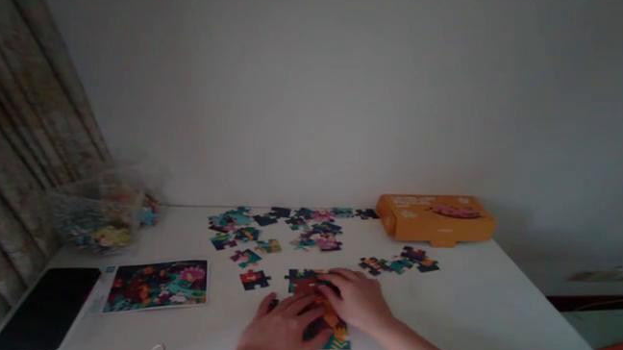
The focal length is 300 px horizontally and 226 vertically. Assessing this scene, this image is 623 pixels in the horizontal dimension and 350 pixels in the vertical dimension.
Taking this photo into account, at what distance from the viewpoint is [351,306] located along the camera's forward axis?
39.5 cm

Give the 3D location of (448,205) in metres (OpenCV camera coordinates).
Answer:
(0.308, 0.096, 0.695)

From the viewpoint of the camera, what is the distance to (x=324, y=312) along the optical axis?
0.428 metres

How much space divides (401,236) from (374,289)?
0.209 metres

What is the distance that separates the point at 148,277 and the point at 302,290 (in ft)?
0.888

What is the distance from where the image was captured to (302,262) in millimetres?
539

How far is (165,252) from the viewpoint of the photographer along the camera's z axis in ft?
1.722

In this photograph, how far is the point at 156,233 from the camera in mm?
581

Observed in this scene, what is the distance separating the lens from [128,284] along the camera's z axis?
446mm

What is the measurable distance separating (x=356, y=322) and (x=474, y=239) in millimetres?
405

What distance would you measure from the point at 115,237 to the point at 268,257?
28.4 centimetres

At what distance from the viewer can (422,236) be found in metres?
0.633

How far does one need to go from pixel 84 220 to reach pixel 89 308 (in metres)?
0.191

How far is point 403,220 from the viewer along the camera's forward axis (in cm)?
63.4

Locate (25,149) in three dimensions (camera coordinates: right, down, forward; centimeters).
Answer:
(-43.3, -5.0, 45.7)

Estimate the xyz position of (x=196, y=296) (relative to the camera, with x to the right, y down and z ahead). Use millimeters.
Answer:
(-189, 262, 434)

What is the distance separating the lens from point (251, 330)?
1.188 feet
